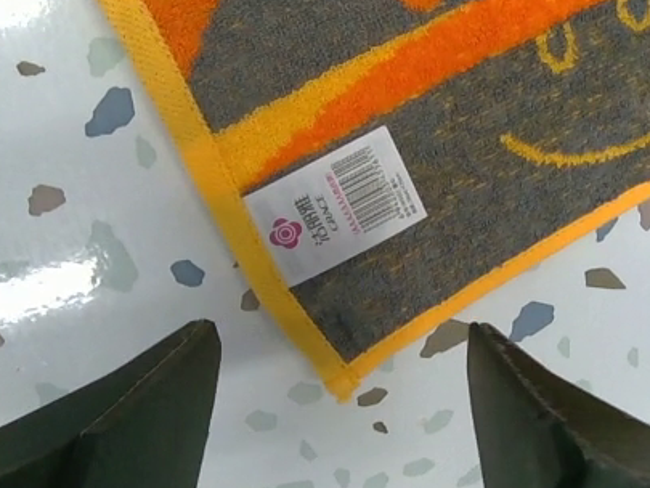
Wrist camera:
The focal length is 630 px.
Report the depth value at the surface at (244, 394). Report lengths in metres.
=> 0.200 m
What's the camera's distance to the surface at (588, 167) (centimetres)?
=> 19.7 cm
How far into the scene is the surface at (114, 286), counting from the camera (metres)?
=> 0.183 m
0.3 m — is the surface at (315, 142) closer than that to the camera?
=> yep
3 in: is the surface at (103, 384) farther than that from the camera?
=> yep
